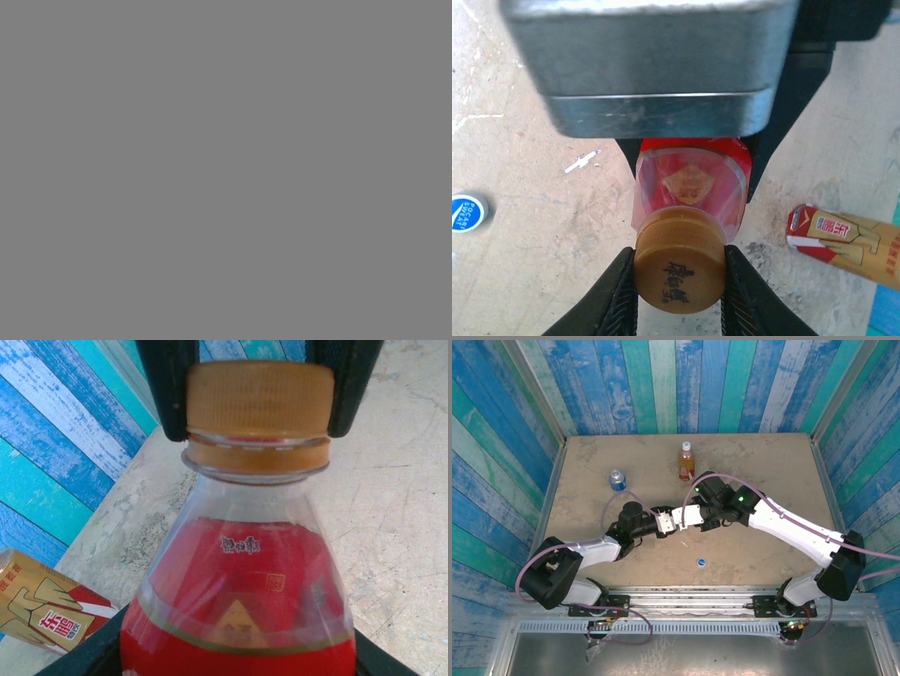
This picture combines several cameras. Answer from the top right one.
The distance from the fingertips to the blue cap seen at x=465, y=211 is 196 mm.
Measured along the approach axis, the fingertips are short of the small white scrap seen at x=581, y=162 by 156 mm.
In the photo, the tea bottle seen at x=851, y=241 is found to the right of the gripper.
